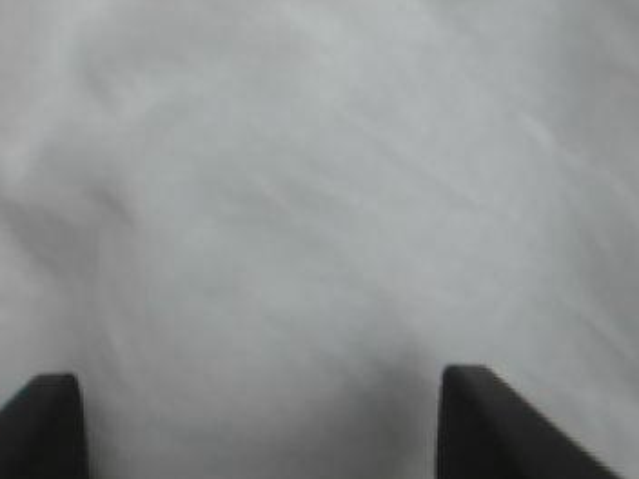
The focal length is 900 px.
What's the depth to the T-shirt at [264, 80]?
About 13.3 centimeters

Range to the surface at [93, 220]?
About 13.4 centimeters

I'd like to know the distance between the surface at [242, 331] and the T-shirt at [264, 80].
About 3.8 centimeters

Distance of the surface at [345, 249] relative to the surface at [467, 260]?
About 1.9 centimeters

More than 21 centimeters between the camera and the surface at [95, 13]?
Nope

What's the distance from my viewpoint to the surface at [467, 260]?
About 13.9 centimeters

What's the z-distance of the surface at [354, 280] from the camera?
About 13.5 centimeters

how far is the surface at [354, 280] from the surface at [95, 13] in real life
About 5.7 centimeters

